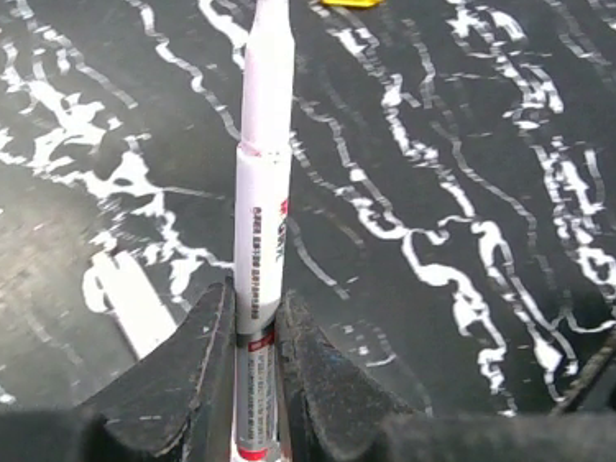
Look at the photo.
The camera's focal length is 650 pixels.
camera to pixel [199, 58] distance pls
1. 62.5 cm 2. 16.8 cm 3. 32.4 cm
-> 3.
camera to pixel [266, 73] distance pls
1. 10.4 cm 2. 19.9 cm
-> 1.
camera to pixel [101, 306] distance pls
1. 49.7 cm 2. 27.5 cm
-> 2.
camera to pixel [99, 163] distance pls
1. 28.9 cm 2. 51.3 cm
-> 1.
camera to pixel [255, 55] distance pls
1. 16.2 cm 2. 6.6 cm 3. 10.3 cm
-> 3.
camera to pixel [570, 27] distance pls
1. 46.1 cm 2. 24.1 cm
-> 1.
